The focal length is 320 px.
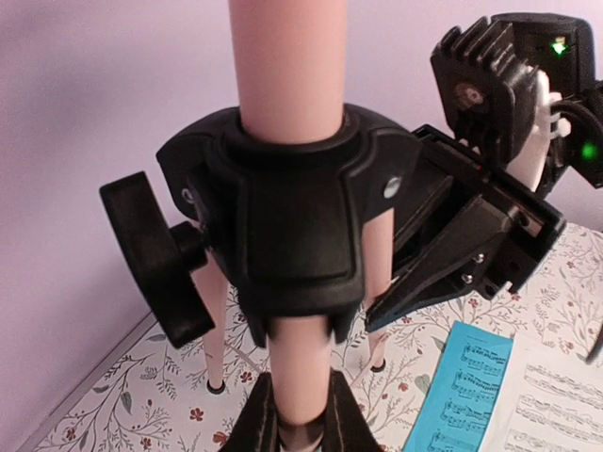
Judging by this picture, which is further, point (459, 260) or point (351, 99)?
point (351, 99)

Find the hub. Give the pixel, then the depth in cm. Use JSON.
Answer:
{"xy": [291, 226], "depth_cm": 4.9}

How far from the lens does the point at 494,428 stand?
25.4cm

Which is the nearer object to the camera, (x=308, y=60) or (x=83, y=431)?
(x=308, y=60)

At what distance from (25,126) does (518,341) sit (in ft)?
2.028

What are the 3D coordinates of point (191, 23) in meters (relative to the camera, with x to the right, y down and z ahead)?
(-0.148, -0.274, 0.368)

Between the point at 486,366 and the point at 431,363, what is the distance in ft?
0.239

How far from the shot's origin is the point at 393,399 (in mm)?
306

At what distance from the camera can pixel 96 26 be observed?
0.844 feet

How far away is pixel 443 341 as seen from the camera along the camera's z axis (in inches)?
14.04

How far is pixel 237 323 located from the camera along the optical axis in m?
0.404

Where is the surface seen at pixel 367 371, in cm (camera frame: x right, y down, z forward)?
(8.0, 17.2, 33.8)

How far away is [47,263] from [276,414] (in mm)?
351

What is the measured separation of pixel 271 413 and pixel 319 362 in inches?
0.85

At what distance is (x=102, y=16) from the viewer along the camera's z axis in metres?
0.258

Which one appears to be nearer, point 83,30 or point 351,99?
point 83,30

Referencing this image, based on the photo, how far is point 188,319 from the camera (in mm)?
65

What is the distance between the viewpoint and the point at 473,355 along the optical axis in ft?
1.086

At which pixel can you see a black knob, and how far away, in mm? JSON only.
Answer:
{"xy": [155, 259], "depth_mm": 60}
